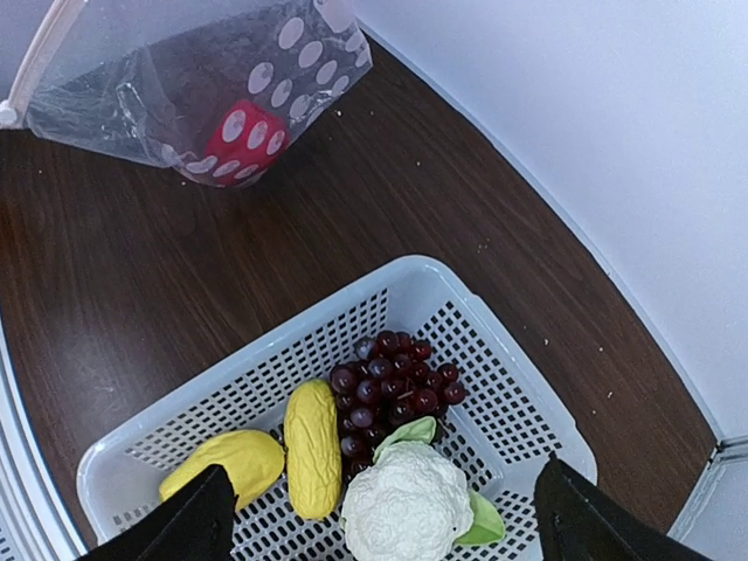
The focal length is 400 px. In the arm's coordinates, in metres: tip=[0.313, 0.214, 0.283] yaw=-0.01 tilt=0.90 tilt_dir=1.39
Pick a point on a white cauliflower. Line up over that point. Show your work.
White cauliflower: at (406, 507)
Going straight down, the gripper lands at: (330, 471)
Gap right in the image ≈ 0.051 m
Gap up in the image ≈ -0.026 m
Image right, in the arm's axes = (cos(yaw), sin(yaw)) = (cos(-0.01), sin(-0.01)) = (1.000, -0.010)
Image up, in the arm's axes = (-sin(yaw), cos(yaw)) = (0.010, 1.000)
Move = gap right · image right + gap up · image up = 0.051 · (1.000, -0.010) + (-0.026) · (0.010, 1.000) = (0.051, -0.027) m
Goal = tip + move = (0.313, 0.214) + (0.051, -0.027) = (0.364, 0.187) m
Distance to move = √(0.051² + (-0.027)²) = 0.058 m
Lined up already (within 0.02 m)? 0.058 ≥ 0.02, so no
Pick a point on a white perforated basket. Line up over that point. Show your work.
White perforated basket: at (512, 421)
Going straight down, the gripper lands at: (330, 471)
Gap right in the image ≈ 0.157 m
Gap up in the image ≈ 0.038 m
Image right, in the arm's axes = (cos(yaw), sin(yaw)) = (cos(-0.01), sin(-0.01)) = (1.000, -0.010)
Image up, in the arm's axes = (-sin(yaw), cos(yaw)) = (0.010, 1.000)
Move = gap right · image right + gap up · image up = 0.157 · (1.000, -0.010) + 0.038 · (0.010, 1.000) = (0.157, 0.036) m
Goal = tip + move = (0.313, 0.214) + (0.157, 0.036) = (0.470, 0.250) m
Distance to move = √(0.157² + 0.036²) = 0.161 m
Lined up already (within 0.02 m)? 0.161 ≥ 0.02, so no
